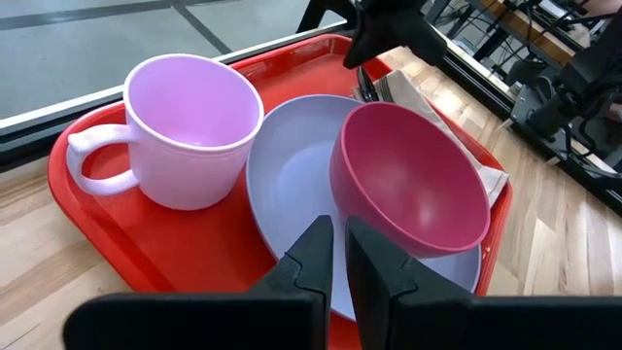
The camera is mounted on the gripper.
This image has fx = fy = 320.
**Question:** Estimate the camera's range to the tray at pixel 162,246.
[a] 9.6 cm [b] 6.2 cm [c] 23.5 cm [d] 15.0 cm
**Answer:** c

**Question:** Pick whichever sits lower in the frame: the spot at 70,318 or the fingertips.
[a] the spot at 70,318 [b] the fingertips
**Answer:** a

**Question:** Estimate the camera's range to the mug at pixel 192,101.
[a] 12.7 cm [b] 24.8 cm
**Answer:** b

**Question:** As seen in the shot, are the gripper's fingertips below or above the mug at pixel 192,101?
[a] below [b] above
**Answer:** a

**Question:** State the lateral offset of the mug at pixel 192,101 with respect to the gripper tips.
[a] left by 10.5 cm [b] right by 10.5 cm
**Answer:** a

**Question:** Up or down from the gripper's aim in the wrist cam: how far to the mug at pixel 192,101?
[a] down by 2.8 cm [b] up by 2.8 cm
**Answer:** b

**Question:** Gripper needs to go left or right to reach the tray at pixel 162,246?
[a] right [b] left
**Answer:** b

